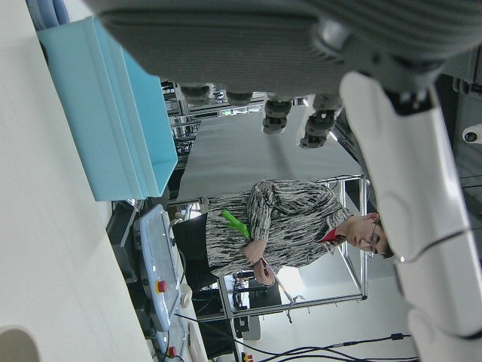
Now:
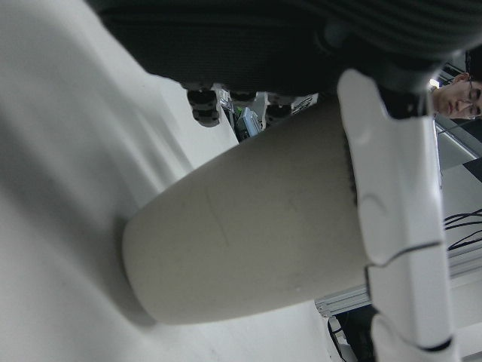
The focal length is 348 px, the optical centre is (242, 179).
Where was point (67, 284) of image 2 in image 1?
out of view
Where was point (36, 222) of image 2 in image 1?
out of view
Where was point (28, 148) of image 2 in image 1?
out of view
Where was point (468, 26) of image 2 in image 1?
on the gripper
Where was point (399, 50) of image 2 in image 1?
on the gripper
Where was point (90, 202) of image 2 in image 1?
out of view
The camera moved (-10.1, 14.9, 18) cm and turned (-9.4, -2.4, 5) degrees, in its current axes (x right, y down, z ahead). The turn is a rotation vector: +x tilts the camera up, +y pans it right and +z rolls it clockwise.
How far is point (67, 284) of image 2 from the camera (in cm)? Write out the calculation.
Match in image 1: out of view, so can't triangulate
Depth: about 12.2 cm
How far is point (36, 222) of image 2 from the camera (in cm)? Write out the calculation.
Match in image 1: out of view, so can't triangulate
Depth: about 11.8 cm
